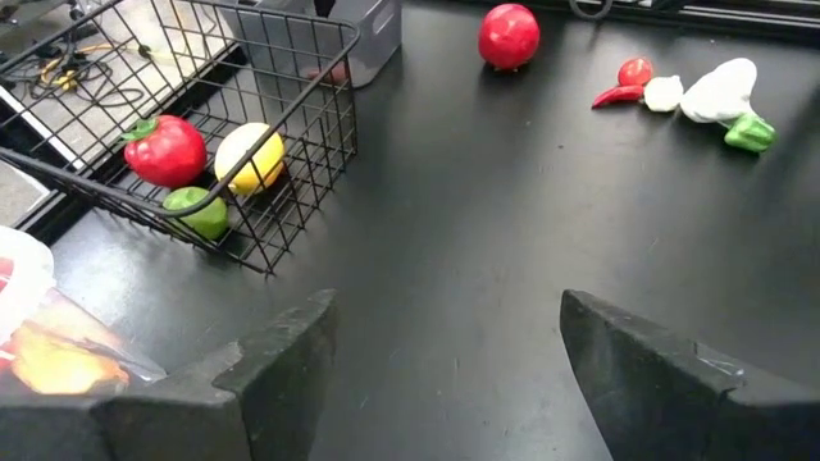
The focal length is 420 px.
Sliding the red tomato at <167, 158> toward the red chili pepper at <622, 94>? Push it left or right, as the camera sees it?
right
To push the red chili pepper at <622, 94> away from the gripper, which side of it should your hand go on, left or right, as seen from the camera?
left
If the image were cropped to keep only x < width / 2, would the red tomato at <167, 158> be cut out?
no
